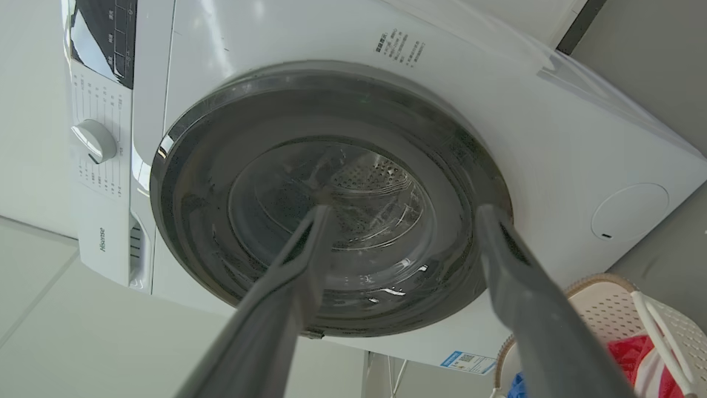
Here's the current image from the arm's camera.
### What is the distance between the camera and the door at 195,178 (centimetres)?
~48.0 cm

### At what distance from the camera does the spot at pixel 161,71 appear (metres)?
~0.435 m

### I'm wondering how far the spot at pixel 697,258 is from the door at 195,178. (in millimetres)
~693 mm

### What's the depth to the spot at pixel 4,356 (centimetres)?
~115.8 cm

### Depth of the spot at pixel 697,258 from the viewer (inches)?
~18.1 in

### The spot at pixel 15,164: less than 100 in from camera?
Yes

